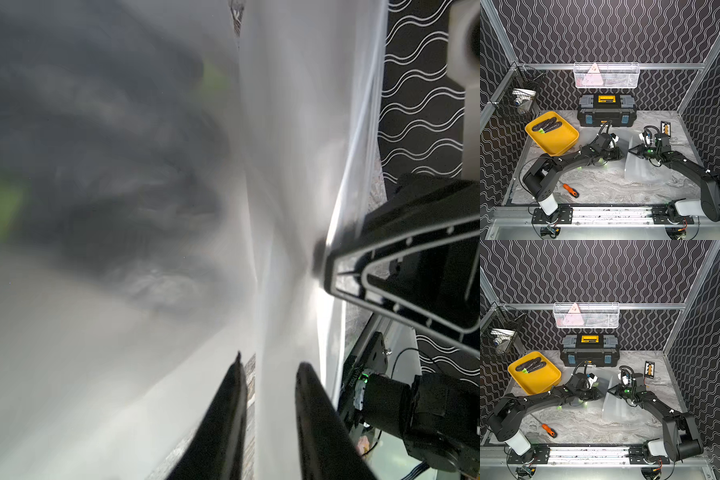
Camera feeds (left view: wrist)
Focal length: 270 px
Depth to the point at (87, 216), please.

roughly 0.157 metres

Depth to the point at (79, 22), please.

roughly 0.152 metres

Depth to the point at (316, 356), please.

roughly 0.141 metres

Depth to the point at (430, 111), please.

roughly 0.433 metres

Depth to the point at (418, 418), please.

roughly 0.317 metres

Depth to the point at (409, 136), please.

roughly 0.469 metres

